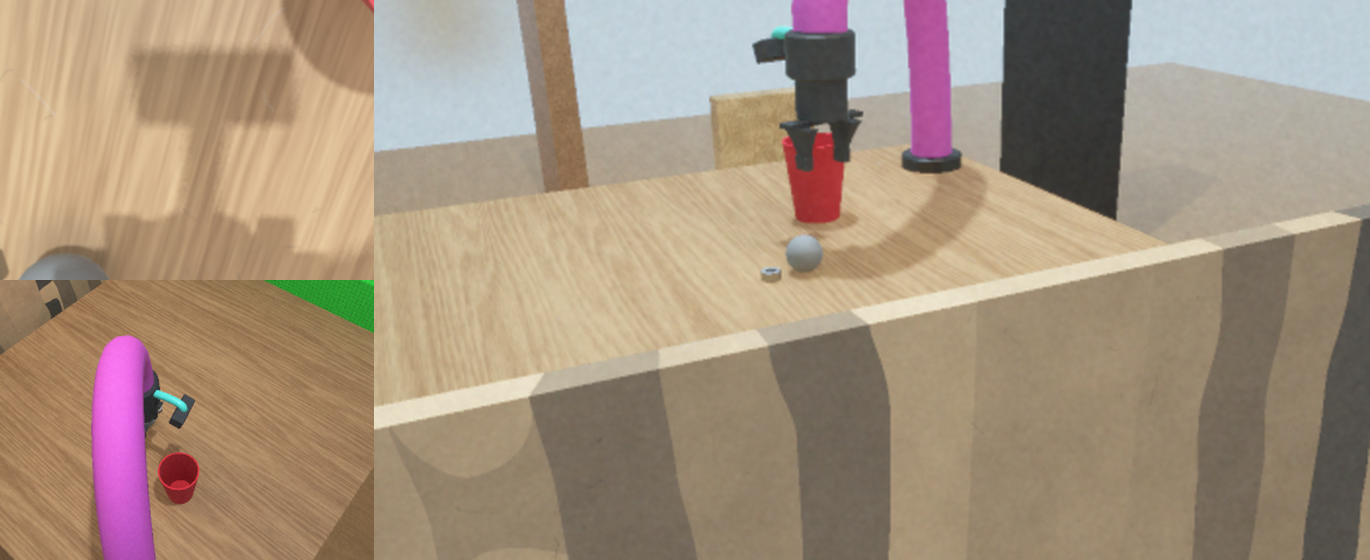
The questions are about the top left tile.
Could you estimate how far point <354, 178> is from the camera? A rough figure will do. 21 cm
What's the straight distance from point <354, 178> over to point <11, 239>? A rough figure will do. 15 cm
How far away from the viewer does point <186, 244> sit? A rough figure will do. 22 cm
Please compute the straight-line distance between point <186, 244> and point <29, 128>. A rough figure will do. 8 cm
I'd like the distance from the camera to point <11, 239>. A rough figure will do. 23 cm
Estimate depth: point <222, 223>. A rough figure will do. 22 cm
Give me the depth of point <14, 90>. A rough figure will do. 21 cm
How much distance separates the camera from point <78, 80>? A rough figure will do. 21 cm
